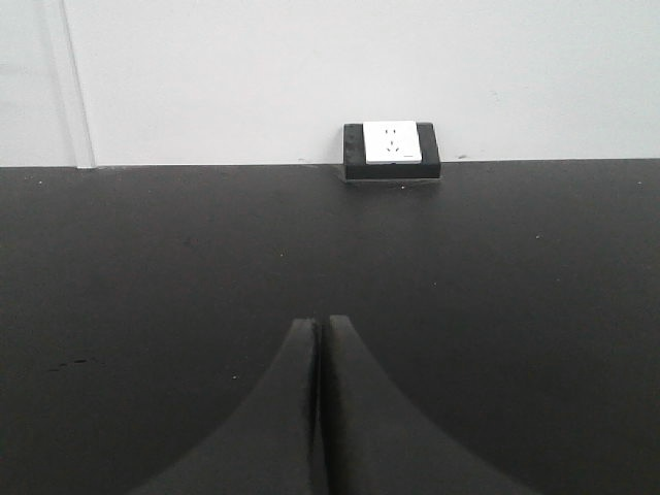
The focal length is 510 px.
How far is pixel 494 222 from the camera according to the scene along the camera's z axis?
0.635 metres

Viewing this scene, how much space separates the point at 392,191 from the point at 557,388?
417mm

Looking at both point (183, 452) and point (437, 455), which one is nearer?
point (437, 455)

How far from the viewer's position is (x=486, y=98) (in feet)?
2.732

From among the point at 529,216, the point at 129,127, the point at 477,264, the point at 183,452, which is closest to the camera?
the point at 183,452

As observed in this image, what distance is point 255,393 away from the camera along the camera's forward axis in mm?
82

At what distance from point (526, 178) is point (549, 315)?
0.385 metres

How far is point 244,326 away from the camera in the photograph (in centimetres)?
43.8

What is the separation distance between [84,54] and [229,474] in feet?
2.857

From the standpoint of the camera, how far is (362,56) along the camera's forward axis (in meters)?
0.803

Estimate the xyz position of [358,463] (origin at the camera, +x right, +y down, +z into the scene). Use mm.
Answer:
(5, 30, 64)

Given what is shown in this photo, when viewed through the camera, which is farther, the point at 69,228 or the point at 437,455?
the point at 69,228

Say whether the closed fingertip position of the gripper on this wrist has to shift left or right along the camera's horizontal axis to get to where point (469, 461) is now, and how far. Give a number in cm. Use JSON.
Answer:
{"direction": "right", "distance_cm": 1.9}

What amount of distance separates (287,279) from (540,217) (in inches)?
13.83

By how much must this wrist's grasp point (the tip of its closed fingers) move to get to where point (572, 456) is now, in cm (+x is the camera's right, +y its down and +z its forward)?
(15.4, 11.1, 19.0)

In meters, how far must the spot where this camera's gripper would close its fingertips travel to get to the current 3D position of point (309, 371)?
0.030

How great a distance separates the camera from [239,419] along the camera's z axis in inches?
3.03

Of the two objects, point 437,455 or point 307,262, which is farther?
point 307,262

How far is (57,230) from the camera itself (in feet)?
2.074

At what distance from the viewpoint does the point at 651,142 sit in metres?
0.865

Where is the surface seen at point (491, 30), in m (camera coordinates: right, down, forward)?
(0.268, -0.299, 0.789)

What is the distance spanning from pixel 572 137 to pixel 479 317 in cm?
55.3

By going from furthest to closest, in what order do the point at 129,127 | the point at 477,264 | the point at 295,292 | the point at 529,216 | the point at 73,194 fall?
1. the point at 129,127
2. the point at 73,194
3. the point at 529,216
4. the point at 477,264
5. the point at 295,292

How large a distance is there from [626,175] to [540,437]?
61.5 centimetres

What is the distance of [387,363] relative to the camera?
390mm

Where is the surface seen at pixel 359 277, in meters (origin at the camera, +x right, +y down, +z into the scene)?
(0.042, 0.054, 0.512)

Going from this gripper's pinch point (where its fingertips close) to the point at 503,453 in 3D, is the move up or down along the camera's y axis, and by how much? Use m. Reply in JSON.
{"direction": "down", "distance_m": 0.110}
